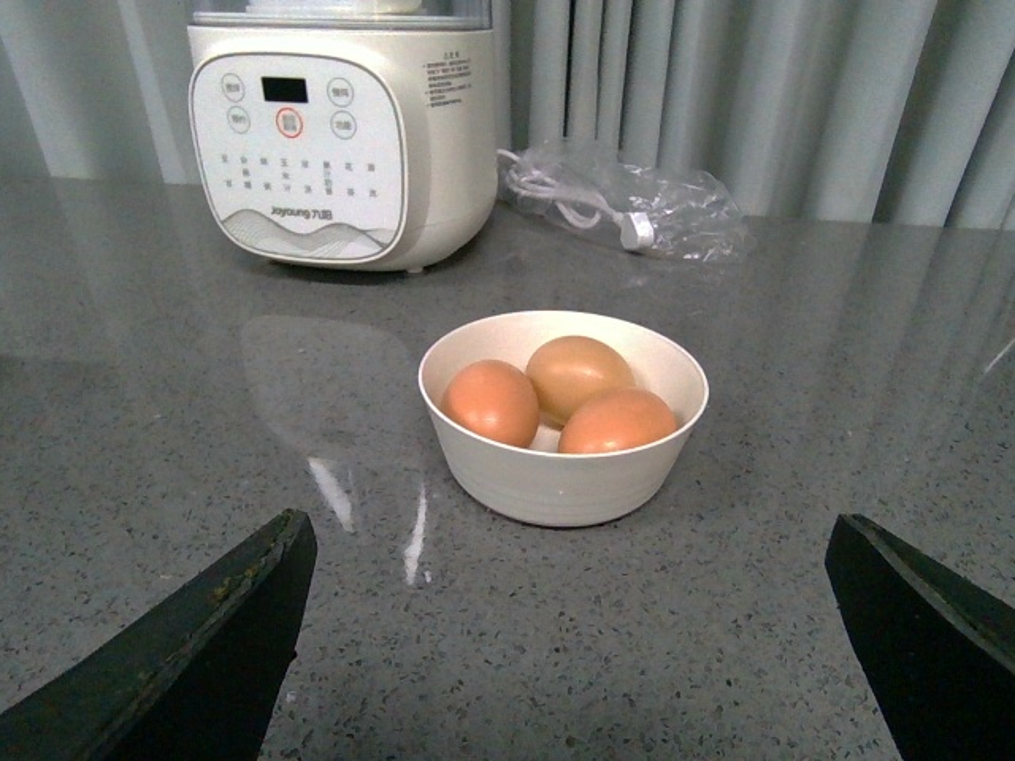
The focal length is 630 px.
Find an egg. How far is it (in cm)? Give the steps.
Pixel: (487, 397)
Opposite edges: (451, 378), (538, 421)
Span in pixels = sqrt((538 - 451)**2 + (421 - 378)**2) = 97 px
Real span ~ 4.2 cm
Depth = focal length * real span / span in pixels = 630 * 4.2 / 97 = 27.3 cm
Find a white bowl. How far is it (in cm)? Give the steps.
Pixel: (533, 484)
Opposite edges: (432, 418), (697, 418)
Span in pixels = 697 - 432 = 265 px
Real span ~ 10.4 cm
Depth = focal length * real span / span in pixels = 630 * 10.4 / 265 = 24.7 cm
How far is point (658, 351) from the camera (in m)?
0.288
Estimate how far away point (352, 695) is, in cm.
18.8
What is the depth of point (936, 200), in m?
0.637
